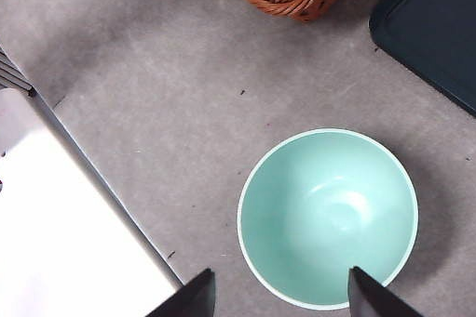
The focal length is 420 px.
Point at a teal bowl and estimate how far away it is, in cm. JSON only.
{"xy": [329, 201], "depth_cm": 33.3}
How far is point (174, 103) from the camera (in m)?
0.403
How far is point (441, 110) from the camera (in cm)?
32.4
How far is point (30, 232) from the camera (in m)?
0.410
